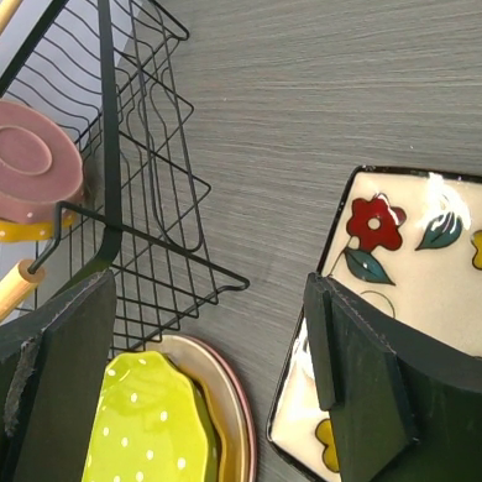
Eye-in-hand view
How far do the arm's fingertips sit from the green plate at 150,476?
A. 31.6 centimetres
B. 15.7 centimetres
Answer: A
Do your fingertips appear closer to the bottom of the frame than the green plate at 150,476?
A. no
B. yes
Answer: A
